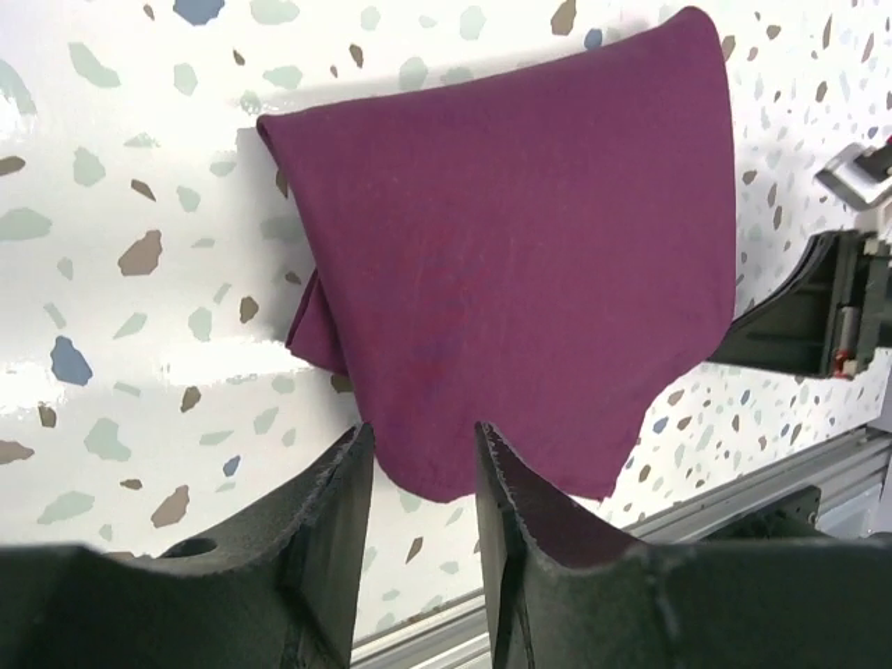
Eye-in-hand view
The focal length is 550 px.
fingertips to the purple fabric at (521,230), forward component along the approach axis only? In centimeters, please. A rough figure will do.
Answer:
About 13 cm.
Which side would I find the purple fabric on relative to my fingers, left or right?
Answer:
Right.
